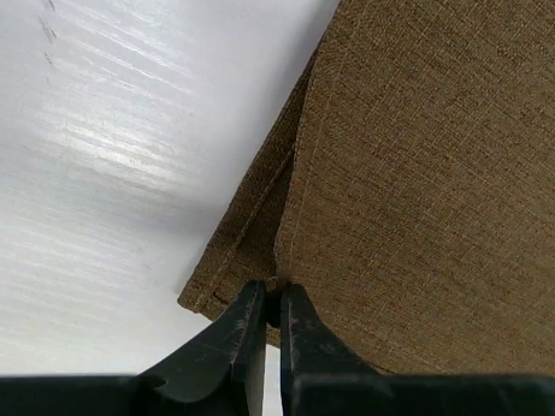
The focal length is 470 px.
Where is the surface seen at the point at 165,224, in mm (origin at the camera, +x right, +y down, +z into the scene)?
(-38, 6, 164)

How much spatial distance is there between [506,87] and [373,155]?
48 mm

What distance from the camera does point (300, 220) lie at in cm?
16.4

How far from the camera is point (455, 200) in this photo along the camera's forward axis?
0.166m

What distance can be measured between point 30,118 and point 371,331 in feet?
0.463

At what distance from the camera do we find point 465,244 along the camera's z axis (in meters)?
0.173

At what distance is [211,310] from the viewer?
176mm

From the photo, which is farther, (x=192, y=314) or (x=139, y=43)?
(x=192, y=314)

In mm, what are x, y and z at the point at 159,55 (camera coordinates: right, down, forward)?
(-35, -45, 144)

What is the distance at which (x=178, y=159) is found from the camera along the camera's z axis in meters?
0.156

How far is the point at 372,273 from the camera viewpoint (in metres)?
0.174

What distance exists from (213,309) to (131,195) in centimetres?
5.2

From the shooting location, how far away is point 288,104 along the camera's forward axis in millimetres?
151

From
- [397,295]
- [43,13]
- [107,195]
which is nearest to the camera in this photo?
[43,13]

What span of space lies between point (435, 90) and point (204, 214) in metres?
0.086

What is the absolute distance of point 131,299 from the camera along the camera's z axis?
6.84 inches

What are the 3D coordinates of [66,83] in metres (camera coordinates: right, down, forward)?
(-0.063, -0.037, 0.145)

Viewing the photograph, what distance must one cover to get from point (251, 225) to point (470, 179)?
78 mm

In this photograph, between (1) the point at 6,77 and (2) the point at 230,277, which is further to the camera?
(2) the point at 230,277

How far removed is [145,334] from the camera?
17.9cm

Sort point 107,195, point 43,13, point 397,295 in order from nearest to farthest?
point 43,13 → point 107,195 → point 397,295

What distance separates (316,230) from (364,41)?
63 mm

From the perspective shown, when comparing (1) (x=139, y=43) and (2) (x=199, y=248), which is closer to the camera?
(1) (x=139, y=43)
